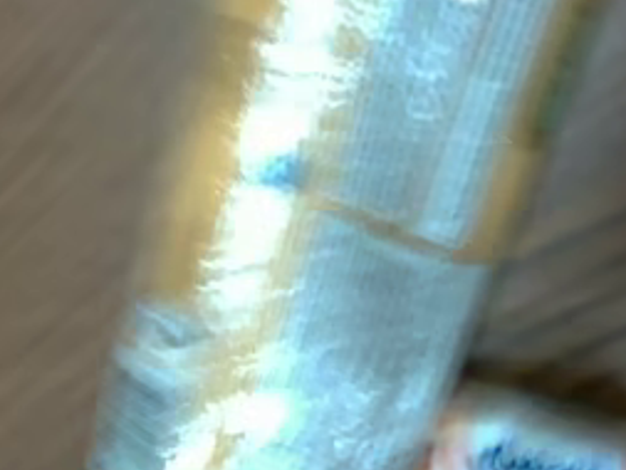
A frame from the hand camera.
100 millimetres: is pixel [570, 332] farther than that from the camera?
Yes.
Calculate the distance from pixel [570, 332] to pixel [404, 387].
48 millimetres.
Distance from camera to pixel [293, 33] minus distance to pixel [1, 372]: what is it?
-79 millimetres.
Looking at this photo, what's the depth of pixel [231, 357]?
198 millimetres.
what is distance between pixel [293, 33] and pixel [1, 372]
157 millimetres.
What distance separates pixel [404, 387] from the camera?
190 millimetres.
